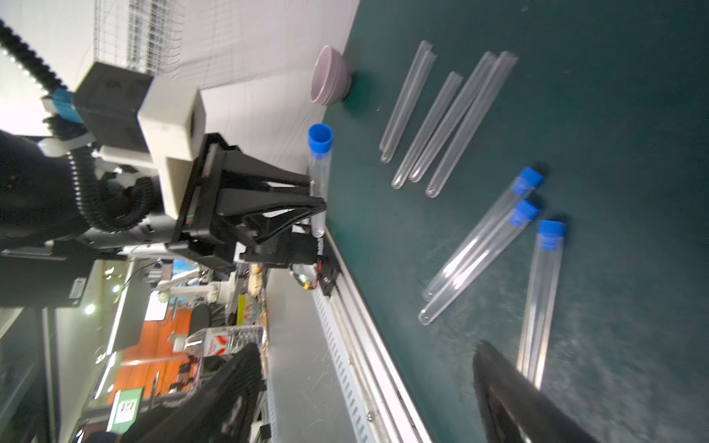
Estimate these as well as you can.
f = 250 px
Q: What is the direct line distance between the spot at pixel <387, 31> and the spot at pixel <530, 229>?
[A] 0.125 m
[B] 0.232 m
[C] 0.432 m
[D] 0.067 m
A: C
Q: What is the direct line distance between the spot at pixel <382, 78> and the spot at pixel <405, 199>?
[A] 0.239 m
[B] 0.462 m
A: A
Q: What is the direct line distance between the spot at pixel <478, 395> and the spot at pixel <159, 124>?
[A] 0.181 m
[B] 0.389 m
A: A
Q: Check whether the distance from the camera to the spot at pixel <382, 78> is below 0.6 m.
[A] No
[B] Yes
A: B
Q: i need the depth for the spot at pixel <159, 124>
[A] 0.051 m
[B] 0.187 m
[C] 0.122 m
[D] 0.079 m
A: C
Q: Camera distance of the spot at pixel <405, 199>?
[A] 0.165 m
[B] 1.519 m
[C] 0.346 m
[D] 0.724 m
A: C
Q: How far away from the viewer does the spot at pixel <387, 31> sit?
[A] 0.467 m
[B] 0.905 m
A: A
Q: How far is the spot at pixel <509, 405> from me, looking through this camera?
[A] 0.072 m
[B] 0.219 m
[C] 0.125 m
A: A
